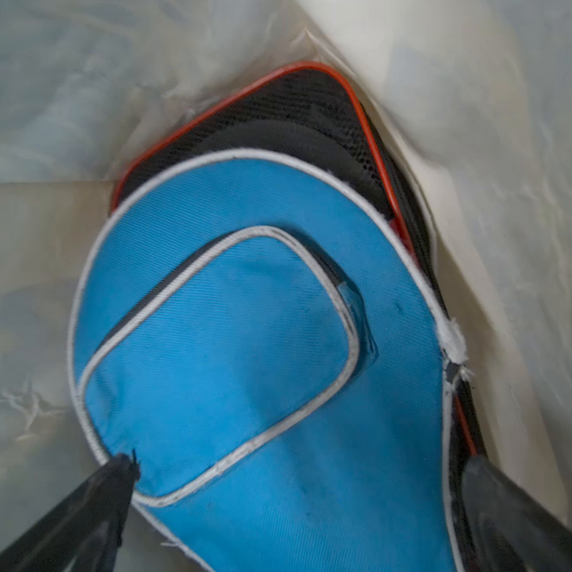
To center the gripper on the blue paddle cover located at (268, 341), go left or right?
left
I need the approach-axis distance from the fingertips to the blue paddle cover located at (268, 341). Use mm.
57 mm
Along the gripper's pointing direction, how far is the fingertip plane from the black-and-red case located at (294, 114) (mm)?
105 mm
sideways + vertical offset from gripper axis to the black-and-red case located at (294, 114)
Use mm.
left by 2 mm, up by 85 mm
